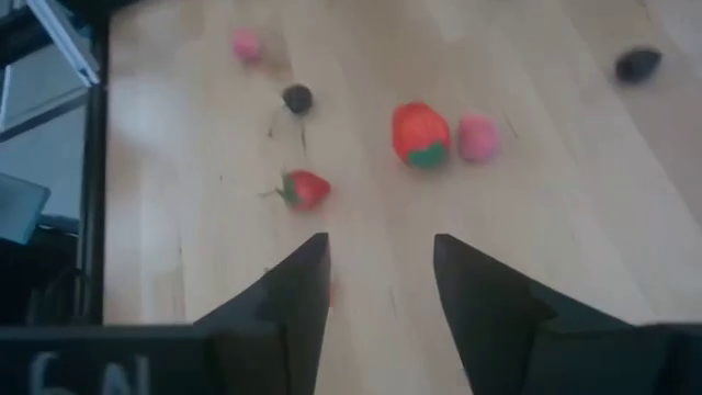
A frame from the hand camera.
[request] Using the camera's axis convention (x right, y down, z forward), give the vector in millimetres that goes from the gripper's fingertips to the small dark blue berry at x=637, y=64.
[reply] (183, -107, 128)
